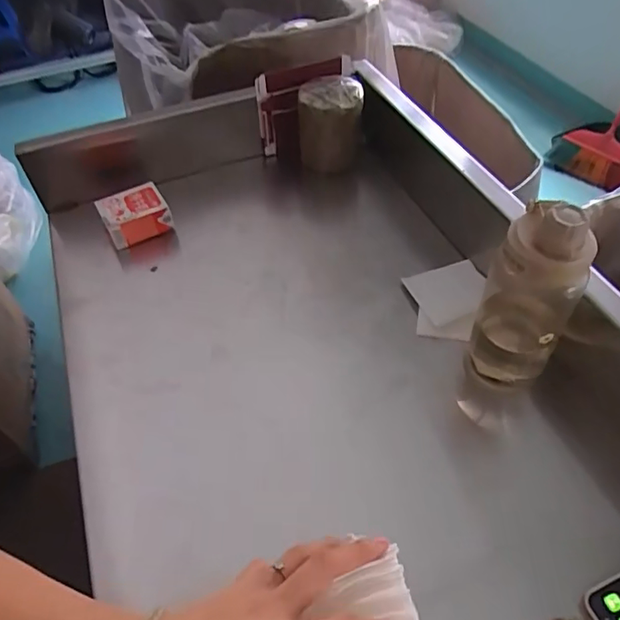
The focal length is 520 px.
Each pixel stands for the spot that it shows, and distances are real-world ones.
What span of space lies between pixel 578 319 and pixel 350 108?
16.27 inches

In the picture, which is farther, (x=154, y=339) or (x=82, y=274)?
(x=82, y=274)

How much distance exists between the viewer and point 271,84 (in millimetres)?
811

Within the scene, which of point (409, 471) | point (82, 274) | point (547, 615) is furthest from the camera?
point (82, 274)

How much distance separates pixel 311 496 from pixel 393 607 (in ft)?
0.603

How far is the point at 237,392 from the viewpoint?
57.2cm

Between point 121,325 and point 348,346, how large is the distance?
0.284 meters

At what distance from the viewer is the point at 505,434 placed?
53.1cm

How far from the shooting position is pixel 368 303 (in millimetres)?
638

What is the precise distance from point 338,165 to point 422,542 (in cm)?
56.6

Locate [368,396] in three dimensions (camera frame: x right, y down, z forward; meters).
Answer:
(0.062, 0.093, 0.556)

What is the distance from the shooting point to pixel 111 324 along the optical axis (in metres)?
0.648

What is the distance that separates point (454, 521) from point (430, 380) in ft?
0.473

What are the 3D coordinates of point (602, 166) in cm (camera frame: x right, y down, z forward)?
(116.8, -57.3, 207.8)

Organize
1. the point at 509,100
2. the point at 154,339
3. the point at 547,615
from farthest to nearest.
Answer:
the point at 509,100 > the point at 154,339 > the point at 547,615

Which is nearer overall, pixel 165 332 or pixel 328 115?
pixel 165 332

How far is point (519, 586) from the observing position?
1.441 feet

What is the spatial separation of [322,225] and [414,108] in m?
0.205

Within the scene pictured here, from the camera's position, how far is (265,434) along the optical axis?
1.797ft

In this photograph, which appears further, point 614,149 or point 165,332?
point 614,149

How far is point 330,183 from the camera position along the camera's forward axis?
0.801 m

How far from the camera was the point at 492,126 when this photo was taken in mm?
1350

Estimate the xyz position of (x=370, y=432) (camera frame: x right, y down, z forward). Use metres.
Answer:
(0.063, 0.126, 0.536)
